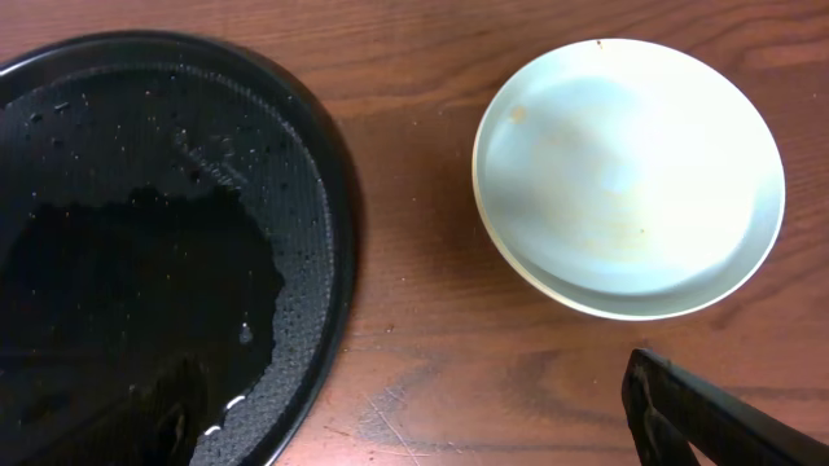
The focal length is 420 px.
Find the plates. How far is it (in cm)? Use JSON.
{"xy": [627, 175], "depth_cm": 28.6}
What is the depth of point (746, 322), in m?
0.260
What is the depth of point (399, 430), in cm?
25.4
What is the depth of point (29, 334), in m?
0.277
